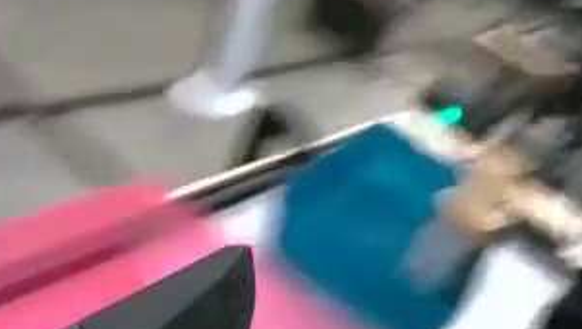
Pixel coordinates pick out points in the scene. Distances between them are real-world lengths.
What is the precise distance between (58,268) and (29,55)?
2.331 m

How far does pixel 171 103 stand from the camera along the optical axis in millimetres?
2621

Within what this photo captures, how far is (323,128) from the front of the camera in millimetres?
2885

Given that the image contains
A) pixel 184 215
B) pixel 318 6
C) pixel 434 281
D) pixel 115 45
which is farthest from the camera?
pixel 318 6

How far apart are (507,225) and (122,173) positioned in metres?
1.764

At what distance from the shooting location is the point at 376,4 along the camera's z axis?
384.8 cm

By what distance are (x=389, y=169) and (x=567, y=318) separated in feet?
0.923

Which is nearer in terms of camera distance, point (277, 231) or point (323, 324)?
point (323, 324)

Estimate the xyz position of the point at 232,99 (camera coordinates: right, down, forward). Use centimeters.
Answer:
(-23.6, -28.0, 281.6)

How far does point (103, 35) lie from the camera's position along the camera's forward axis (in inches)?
116.88

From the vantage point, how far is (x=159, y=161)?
2244 mm

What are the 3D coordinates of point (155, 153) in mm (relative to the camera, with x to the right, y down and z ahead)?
(-450, -36, 2283)

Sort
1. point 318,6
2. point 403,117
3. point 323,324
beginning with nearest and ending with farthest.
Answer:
point 323,324
point 403,117
point 318,6

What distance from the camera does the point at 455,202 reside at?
512 millimetres

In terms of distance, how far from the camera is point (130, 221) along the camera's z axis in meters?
0.486

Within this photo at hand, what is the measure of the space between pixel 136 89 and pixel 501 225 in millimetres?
2289

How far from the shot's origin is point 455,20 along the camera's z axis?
483.6cm

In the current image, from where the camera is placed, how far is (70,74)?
2.565 metres

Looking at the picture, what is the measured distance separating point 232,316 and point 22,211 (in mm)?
1875

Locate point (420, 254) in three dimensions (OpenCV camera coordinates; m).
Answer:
(0.115, 0.080, 0.546)

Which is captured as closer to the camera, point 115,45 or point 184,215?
point 184,215

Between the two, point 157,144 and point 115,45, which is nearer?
point 157,144

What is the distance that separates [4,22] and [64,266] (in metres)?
2.577
